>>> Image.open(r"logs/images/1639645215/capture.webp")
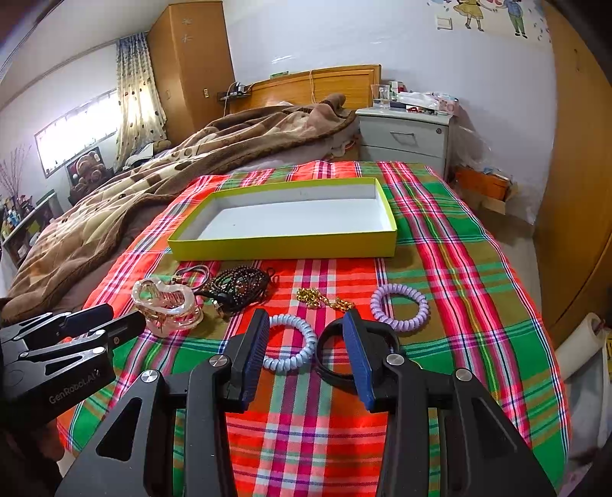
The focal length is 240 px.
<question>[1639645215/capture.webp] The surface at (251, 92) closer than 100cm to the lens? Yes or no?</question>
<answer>no</answer>
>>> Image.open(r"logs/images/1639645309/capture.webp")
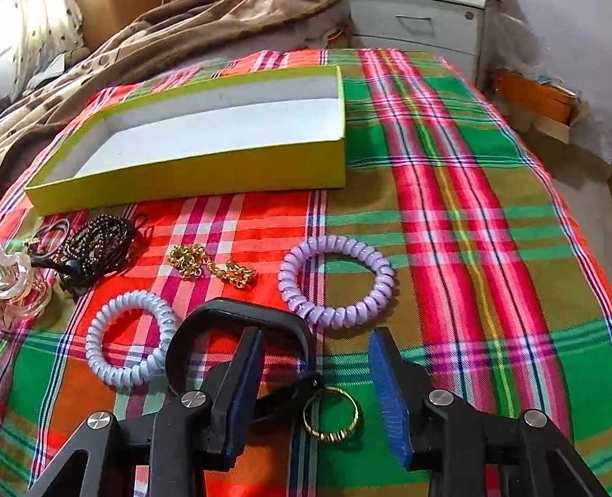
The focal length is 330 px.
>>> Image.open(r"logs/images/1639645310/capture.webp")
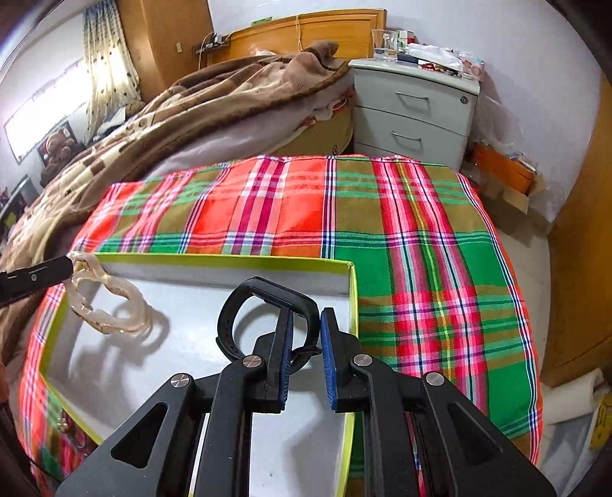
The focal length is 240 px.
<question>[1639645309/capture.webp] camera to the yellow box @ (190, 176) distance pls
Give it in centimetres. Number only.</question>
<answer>19.1</answer>
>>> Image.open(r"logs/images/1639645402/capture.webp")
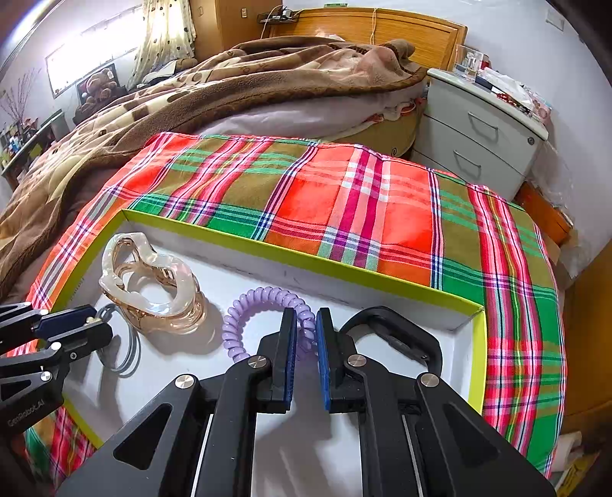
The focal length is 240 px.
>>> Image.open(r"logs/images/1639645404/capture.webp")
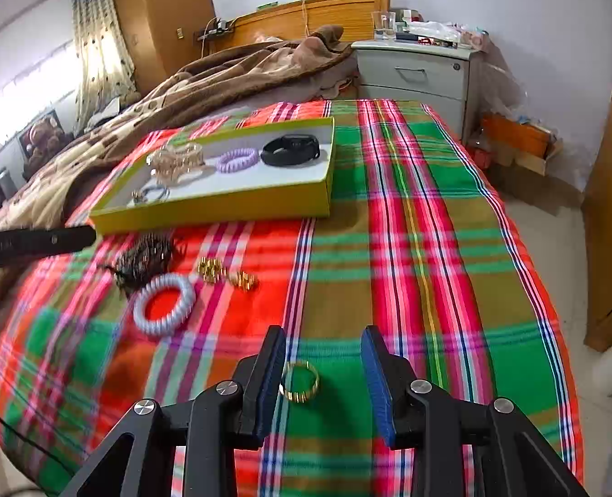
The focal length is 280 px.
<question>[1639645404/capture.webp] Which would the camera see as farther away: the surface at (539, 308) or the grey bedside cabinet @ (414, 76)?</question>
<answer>grey bedside cabinet @ (414, 76)</answer>
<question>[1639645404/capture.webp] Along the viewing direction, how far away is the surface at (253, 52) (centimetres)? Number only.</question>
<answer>121.0</answer>
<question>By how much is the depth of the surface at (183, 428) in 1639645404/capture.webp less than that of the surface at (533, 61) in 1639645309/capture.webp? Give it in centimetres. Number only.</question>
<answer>69.4</answer>
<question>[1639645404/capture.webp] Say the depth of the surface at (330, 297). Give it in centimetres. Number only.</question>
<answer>17.1</answer>
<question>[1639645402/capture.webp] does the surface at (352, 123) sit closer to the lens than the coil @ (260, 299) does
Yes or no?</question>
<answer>no</answer>
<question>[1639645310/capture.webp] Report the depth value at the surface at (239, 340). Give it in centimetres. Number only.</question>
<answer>14.3</answer>
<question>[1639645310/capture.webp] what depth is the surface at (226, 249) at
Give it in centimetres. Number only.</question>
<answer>19.3</answer>
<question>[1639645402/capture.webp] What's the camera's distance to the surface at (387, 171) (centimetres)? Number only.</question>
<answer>21.0</answer>
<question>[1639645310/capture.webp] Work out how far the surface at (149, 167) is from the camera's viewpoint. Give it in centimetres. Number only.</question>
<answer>39.4</answer>
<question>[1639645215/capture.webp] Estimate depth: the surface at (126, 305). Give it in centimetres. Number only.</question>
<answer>23.2</answer>
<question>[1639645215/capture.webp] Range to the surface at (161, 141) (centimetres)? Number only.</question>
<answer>197.2</answer>
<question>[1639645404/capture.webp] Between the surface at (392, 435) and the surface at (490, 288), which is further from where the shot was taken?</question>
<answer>surface at (490, 288)</answer>
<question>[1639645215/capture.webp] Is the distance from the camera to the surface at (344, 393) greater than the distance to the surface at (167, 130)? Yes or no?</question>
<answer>no</answer>
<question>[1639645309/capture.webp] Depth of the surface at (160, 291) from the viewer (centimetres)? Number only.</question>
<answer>16.1</answer>
